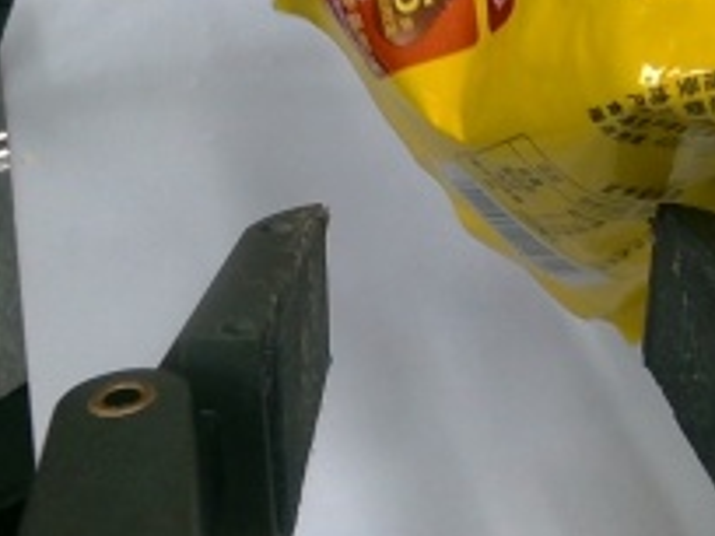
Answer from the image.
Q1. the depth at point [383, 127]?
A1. Approximately 23 centimeters.

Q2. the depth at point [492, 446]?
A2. Approximately 17 centimeters.

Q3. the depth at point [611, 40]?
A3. Approximately 9 centimeters.

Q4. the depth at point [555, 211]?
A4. Approximately 11 centimeters.

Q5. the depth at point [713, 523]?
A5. Approximately 16 centimeters.

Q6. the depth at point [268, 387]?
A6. Approximately 8 centimeters.

